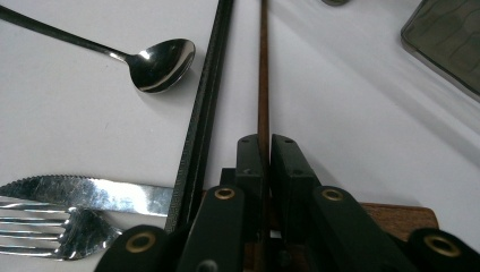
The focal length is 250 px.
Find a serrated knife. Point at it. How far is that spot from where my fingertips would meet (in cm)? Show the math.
Where the fingertips would meet: pixel (259, 150), depth ≈ 11.2 cm
Serrated knife: pixel (95, 194), depth ≈ 11.7 cm
Forward = object depth - fingertip depth = 11.7 - 11.2 = 0.5 cm
Right of the fingertips ≈ -7.8 cm
Down from the fingertips ≈ 2.1 cm
Straight-line distance = √(forward² + right² + down²) = √(0.5² + (-7.8)² + 2.1²) = 8.1 cm
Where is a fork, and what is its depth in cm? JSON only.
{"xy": [88, 235], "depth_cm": 10.9}
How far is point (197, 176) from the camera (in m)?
0.114
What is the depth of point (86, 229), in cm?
11.0
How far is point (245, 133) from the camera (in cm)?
12.8
